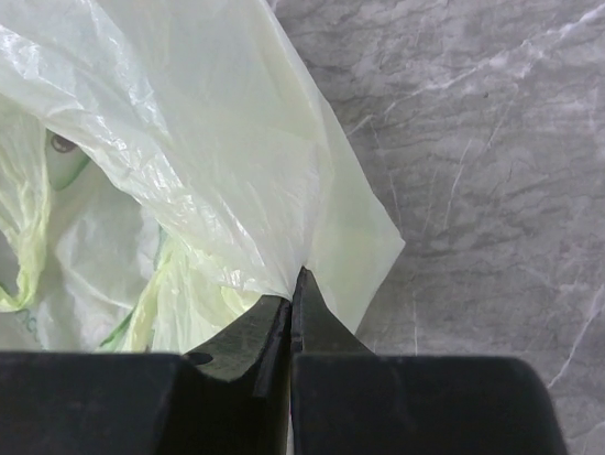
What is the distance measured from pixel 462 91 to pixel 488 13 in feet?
0.14

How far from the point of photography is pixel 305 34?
25.8 cm

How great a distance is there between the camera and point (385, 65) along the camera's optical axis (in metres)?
0.24

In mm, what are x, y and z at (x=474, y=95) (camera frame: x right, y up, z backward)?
(93, 71, -229)

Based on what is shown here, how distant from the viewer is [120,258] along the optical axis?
260mm

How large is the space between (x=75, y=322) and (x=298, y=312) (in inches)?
8.62

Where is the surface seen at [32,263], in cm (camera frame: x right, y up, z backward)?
(-16.4, -2.2, -26.4)

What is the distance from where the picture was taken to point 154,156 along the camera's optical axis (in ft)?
0.51

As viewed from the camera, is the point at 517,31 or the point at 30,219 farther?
the point at 30,219

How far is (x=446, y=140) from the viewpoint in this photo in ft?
0.76

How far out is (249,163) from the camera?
15.9 cm

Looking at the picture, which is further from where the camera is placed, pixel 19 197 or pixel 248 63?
pixel 19 197

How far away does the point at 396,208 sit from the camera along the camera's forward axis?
0.785ft

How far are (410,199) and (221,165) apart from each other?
0.12m

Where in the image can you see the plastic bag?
(171, 130)

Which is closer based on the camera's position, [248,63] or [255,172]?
[255,172]

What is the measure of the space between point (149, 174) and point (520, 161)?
0.18 meters

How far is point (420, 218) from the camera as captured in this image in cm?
23.5
